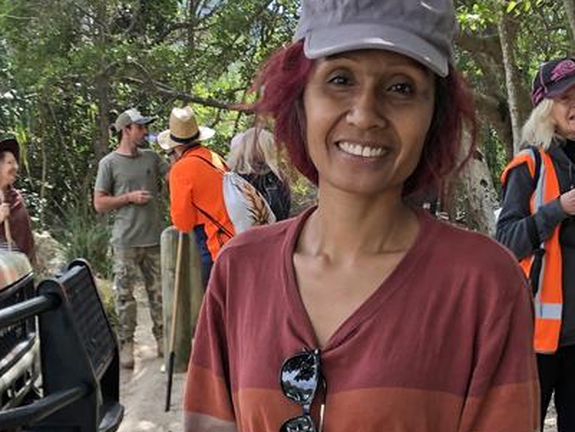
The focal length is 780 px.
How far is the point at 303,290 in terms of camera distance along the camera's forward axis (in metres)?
1.39

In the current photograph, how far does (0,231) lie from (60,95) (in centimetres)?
904

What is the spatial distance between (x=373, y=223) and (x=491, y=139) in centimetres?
1350

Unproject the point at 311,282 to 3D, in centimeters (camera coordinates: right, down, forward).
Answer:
(4, 12, 139)

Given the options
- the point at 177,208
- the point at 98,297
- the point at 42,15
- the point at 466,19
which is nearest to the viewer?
the point at 98,297

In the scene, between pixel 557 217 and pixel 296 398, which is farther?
pixel 557 217

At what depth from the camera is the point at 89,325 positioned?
11.3ft

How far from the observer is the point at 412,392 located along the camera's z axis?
124 centimetres

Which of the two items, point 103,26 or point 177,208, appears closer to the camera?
point 177,208

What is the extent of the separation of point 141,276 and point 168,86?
4636mm

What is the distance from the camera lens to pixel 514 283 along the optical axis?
50.2 inches

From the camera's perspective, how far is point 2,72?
1400cm

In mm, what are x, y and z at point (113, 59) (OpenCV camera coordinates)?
(-2304, -2075, 10359)

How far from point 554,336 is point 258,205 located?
209 centimetres

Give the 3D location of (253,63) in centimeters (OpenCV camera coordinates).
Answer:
(-49, -218, 1122)

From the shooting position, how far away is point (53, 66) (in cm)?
1055

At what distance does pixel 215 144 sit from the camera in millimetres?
13283

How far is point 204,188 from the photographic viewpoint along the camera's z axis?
5.22 metres

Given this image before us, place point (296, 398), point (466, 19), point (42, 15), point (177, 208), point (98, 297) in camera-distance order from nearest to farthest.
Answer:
point (296, 398) < point (98, 297) < point (177, 208) < point (466, 19) < point (42, 15)

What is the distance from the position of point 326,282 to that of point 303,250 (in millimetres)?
99

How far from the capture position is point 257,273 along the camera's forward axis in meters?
1.43

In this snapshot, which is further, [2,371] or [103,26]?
[103,26]

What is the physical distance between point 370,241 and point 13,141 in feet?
16.1
